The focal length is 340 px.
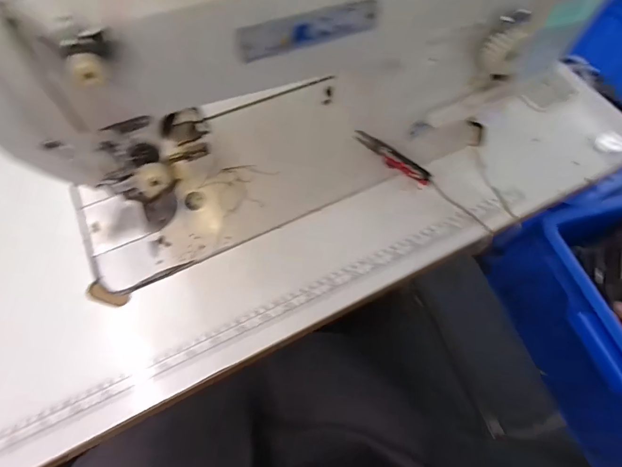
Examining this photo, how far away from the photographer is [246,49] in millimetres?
238

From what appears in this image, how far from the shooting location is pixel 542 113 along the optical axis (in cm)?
44.3

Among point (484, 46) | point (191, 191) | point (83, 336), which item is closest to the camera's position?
point (484, 46)

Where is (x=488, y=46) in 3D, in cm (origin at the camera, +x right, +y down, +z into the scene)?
(16.1, -17.0, 31.1)

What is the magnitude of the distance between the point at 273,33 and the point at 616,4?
2.818 ft

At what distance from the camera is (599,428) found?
464 mm

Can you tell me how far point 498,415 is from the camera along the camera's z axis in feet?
2.687

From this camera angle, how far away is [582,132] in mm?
453

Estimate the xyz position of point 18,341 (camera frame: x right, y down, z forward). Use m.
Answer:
(-0.434, 0.160, 0.510)

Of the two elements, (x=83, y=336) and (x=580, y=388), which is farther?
(x=83, y=336)

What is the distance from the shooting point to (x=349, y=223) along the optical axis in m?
0.414

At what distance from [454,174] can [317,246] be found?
0.190 m

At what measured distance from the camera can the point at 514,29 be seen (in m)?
0.300

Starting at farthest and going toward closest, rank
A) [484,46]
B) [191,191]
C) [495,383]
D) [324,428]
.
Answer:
[495,383]
[324,428]
[191,191]
[484,46]

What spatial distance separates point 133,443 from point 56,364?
27.4 cm

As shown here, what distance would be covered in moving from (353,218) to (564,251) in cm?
28.9

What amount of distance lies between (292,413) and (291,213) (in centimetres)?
27.3

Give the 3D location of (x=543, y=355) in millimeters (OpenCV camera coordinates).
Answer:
(371, 196, 549)

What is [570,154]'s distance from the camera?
44.2 centimetres

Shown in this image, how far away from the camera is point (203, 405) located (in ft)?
1.368

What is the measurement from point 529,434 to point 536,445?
0.88 inches

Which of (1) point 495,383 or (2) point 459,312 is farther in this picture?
(2) point 459,312
